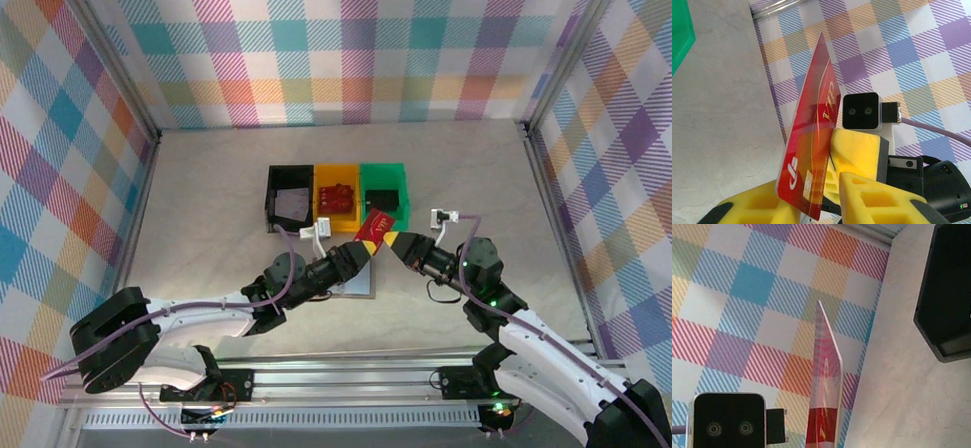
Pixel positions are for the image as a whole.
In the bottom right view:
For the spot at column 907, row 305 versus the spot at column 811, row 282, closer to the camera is the spot at column 907, row 305.
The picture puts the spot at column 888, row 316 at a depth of 72.6 centimeters.
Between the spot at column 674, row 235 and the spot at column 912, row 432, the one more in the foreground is the spot at column 912, row 432.
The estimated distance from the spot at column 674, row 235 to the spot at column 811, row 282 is 33.1 centimeters.
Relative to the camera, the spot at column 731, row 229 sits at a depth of 82.4 centimeters.
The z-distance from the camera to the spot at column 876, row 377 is 68.3 centimeters.
